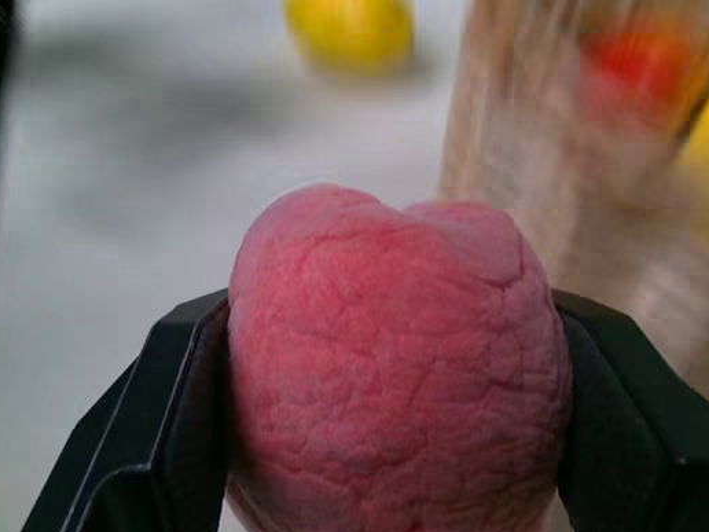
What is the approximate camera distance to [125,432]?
0.198ft

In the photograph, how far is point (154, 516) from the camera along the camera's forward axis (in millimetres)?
59

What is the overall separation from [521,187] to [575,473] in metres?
0.09

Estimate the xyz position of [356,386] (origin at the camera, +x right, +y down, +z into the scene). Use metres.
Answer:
(0.000, 0.015, 0.067)

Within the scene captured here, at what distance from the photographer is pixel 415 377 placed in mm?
67

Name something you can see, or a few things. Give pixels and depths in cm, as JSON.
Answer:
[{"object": "peach", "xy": [393, 384], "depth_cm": 6.7}]

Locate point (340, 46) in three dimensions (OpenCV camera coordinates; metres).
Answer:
(-0.008, -0.114, 0.283)

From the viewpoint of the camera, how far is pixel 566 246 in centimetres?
13.8

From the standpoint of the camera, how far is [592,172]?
120 mm

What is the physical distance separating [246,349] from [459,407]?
2.9cm

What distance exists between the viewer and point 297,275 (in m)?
0.07

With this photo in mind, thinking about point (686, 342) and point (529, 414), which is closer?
point (529, 414)

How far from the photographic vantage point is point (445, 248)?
0.07 meters

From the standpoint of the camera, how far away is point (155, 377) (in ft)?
0.22

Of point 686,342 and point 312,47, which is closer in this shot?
point 686,342

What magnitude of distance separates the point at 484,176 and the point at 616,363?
0.321 feet

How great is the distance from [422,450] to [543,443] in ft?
0.06
